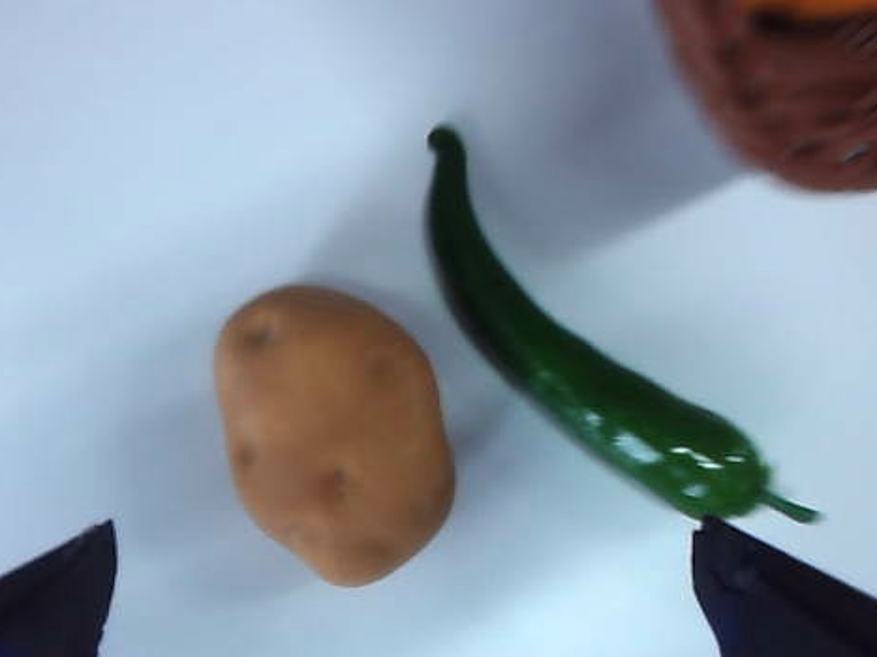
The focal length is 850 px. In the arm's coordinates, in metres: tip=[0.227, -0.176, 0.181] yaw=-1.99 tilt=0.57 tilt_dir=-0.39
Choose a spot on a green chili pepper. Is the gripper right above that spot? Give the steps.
Green chili pepper: pixel (581, 387)
Spot straight below the gripper: (420, 555)
Gap right in the image ≈ 0.049 m
Gap up in the image ≈ 0.049 m
Image right, in the arm's axes = (cos(yaw), sin(yaw)) = (cos(-1.99), sin(-1.99)) = (-0.407, -0.913)
Image up, in the arm's axes = (-sin(yaw), cos(yaw)) = (0.913, -0.407)
Move = gap right * image right + gap up * image up = 0.049 * (-0.407, -0.913) + 0.049 * (0.913, -0.407) = (0.025, -0.065) m
Goal = tip + move = (0.227, -0.176) + (0.025, -0.065) = (0.252, -0.241) m
Length of the move = sqrt(0.025^2 + (-0.065)^2) = 0.070 m
Lined up (within 0.02 m)? 0.070 >= 0.02, so no
